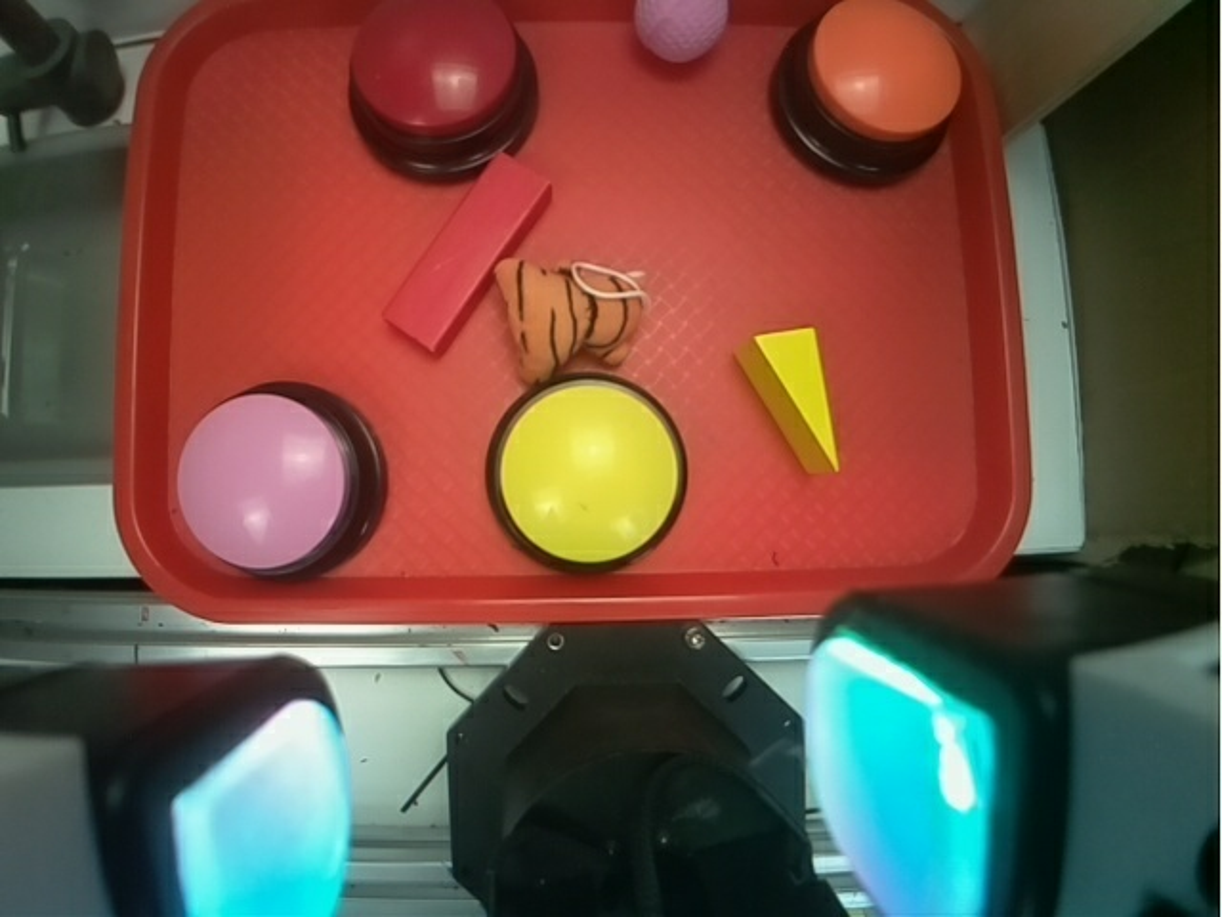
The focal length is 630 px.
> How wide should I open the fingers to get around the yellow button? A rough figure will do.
Around 79 mm, I'd say.
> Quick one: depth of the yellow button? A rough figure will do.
Looks like 247 mm.
